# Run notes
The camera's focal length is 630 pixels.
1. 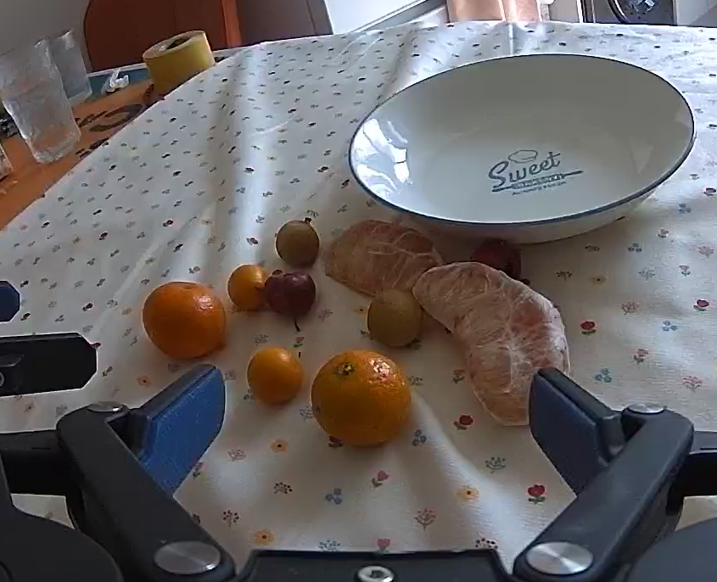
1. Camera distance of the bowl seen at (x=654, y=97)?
Looks like 35.2 cm.
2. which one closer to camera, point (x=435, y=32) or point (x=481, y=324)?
It looks like point (x=481, y=324) is nearer.
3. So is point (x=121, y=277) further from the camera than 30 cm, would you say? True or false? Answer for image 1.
True.
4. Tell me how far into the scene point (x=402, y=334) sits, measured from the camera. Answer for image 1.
That's 28.8 cm.
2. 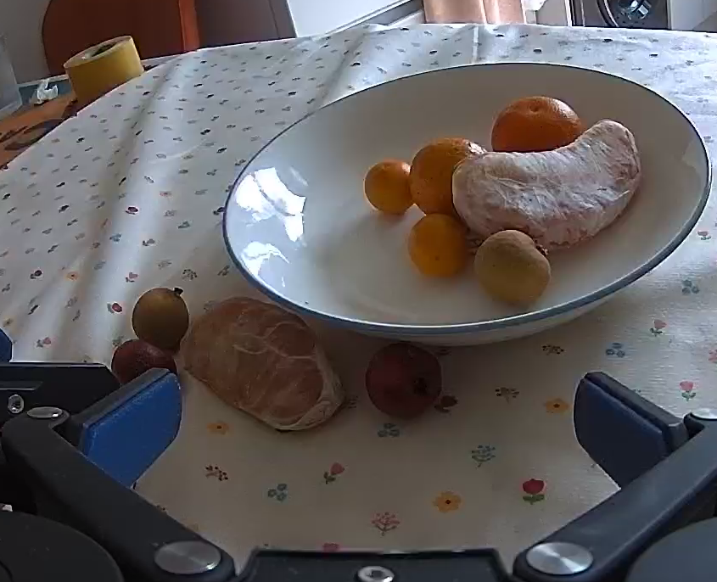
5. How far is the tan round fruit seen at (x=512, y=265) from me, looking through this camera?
It's about 22.1 cm away.
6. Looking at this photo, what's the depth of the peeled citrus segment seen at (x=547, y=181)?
About 24.3 cm from the camera.
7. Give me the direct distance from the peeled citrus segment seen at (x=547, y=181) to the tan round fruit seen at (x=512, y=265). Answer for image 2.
It comes to 4.6 cm.
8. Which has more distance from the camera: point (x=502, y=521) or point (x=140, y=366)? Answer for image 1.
That would be point (x=140, y=366).
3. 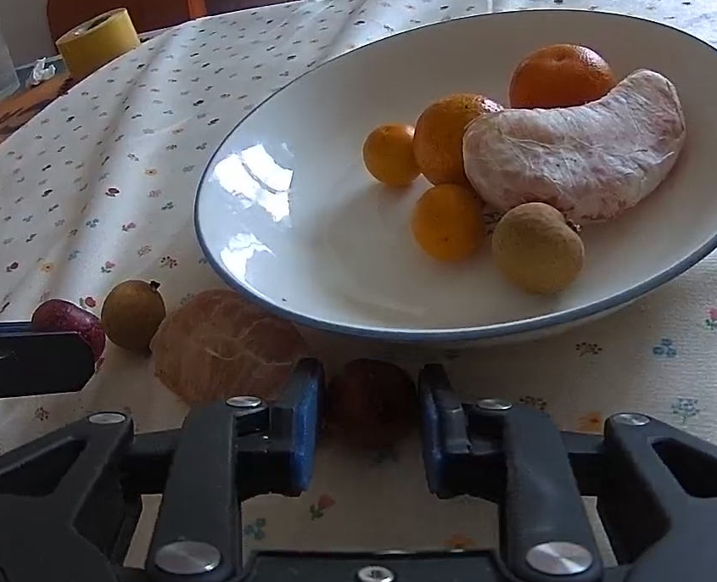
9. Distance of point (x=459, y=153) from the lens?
Maybe 20.9 cm.
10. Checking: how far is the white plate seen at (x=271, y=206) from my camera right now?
24.4 cm from the camera.
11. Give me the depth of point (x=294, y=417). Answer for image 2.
Maybe 21.3 cm.
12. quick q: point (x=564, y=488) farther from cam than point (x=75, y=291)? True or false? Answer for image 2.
False.
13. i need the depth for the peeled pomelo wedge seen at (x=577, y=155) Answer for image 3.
That's 19.5 cm.
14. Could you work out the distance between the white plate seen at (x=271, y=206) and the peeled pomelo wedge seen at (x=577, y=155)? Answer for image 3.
That's roughly 11.7 cm.
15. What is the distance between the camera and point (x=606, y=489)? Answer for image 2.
It's 17.1 cm away.
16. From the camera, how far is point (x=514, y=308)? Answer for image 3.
Close to 18.6 cm.
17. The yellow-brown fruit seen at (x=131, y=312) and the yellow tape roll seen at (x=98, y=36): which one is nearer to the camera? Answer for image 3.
The yellow-brown fruit is closer to the camera.
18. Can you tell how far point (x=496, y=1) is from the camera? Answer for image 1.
Approximately 130.0 cm.
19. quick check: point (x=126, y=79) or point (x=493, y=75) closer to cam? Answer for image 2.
Should be point (x=493, y=75).
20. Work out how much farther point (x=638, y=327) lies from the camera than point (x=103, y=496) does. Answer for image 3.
Depth difference is 9.9 cm.
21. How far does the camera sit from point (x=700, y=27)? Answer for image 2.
It's roughly 205.7 cm from the lens.
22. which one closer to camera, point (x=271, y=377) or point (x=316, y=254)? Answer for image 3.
Point (x=271, y=377), it seems.
